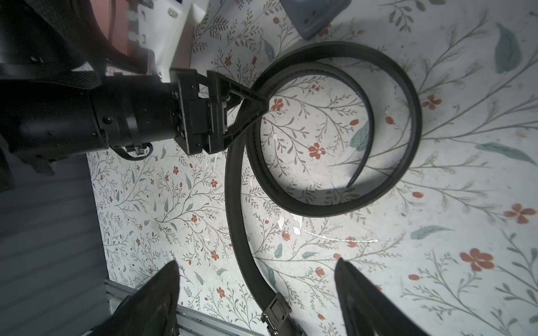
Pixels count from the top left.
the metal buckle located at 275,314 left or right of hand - right
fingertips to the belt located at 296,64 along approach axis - 18.9 centimeters
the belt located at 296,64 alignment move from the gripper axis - 4.0 centimeters right; 8.7 centimeters up
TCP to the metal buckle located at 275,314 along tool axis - 8.1 centimeters
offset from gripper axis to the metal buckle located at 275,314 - 1.8 centimeters right; 19.4 centimeters down
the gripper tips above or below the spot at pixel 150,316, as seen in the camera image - above
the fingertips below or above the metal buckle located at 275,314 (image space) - above
